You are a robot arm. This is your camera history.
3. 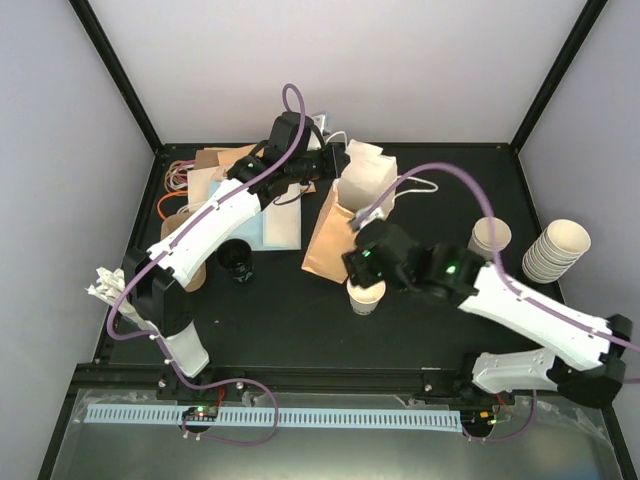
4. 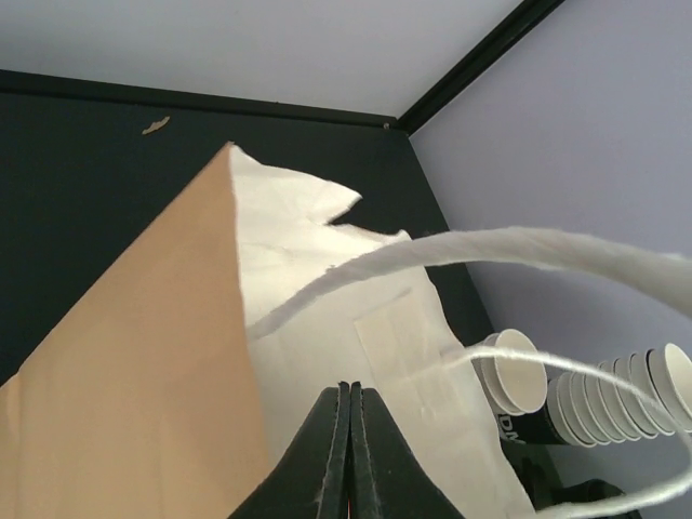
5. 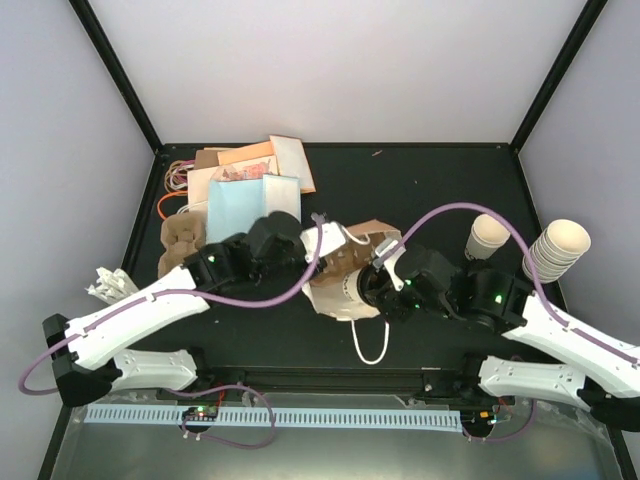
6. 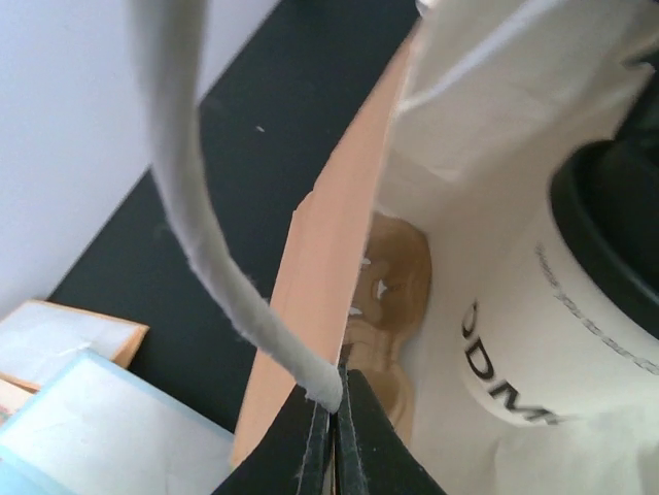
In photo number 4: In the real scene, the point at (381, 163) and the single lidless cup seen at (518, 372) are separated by 36 cm, point to point.
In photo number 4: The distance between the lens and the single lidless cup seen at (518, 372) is 45 cm.
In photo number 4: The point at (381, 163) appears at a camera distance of 66 cm.
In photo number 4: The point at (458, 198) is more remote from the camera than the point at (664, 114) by 23 cm.
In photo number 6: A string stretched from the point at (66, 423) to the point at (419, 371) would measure 32 cm.
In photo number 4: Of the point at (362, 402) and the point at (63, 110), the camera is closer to the point at (362, 402).
